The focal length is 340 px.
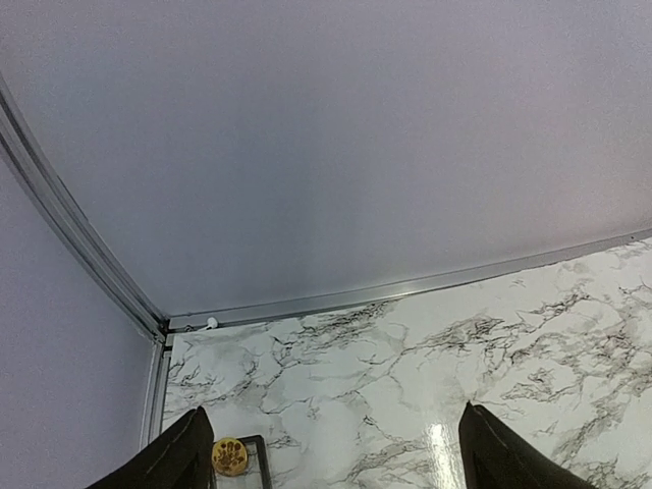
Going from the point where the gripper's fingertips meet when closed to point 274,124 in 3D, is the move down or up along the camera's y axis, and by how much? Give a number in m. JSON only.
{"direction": "up", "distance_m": 0.165}

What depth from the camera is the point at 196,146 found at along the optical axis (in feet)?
0.966

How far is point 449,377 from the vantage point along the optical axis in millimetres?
350

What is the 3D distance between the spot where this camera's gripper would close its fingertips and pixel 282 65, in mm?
262

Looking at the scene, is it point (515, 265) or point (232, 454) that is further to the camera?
point (515, 265)

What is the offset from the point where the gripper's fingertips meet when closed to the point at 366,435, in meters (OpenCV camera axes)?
(0.034, 0.138, 0.229)

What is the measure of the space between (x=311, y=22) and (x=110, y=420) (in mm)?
481

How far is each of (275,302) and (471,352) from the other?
26.2cm

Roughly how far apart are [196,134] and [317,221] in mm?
157

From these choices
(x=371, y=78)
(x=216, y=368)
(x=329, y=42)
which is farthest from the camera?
(x=216, y=368)

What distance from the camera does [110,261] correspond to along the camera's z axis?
37.7cm

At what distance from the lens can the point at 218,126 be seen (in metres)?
0.284

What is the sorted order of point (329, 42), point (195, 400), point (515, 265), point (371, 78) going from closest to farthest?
point (329, 42), point (371, 78), point (195, 400), point (515, 265)

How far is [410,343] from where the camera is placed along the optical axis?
15.27 inches

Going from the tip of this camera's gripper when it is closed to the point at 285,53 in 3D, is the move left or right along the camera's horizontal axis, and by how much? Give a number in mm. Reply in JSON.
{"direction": "left", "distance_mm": 38}

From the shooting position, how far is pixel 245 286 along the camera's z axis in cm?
44.1

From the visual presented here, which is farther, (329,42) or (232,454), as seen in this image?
(232,454)

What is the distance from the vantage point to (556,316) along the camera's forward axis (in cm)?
37.1

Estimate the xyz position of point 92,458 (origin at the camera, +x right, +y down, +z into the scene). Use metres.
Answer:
(-0.275, 0.237, 0.277)

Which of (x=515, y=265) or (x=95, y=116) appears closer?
(x=95, y=116)

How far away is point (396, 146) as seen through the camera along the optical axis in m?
0.313

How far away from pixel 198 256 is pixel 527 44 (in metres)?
0.421

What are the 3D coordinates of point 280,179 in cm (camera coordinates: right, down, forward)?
(-5.1, -7.0, 33.2)

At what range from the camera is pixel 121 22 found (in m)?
0.201

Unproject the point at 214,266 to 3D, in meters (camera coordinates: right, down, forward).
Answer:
(-0.146, 0.019, 0.410)

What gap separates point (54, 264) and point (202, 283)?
19.5cm

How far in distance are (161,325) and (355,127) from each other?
0.402 meters
